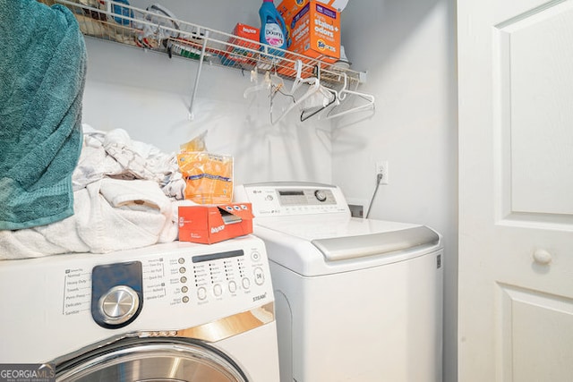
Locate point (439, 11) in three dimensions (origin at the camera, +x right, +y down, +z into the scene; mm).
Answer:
(708, -835, 1212)

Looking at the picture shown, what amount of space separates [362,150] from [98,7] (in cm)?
142

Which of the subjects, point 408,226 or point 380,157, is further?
point 380,157

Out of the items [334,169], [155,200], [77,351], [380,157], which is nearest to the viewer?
[77,351]

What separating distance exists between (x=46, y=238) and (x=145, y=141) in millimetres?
857

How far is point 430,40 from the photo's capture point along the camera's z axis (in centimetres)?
125

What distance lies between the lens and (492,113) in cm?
84

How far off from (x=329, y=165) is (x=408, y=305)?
115cm

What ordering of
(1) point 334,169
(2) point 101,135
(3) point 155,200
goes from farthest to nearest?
(1) point 334,169 > (2) point 101,135 > (3) point 155,200

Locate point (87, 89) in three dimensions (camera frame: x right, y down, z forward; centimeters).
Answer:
(-92, -47, 120)

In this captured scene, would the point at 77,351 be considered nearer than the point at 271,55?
Yes

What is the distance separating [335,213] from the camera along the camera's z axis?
141 cm

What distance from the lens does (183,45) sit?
1.24 metres

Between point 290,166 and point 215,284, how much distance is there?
1.20 m

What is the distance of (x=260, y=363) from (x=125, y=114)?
4.10 feet

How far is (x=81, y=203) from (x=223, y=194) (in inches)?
20.1

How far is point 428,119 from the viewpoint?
1258mm

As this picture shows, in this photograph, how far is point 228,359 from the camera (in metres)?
0.61

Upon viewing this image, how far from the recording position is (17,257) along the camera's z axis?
1.78 feet

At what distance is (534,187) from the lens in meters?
0.76

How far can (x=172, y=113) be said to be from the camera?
139cm

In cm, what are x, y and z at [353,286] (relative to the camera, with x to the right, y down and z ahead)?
(20, 29, 78)

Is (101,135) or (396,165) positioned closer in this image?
(101,135)
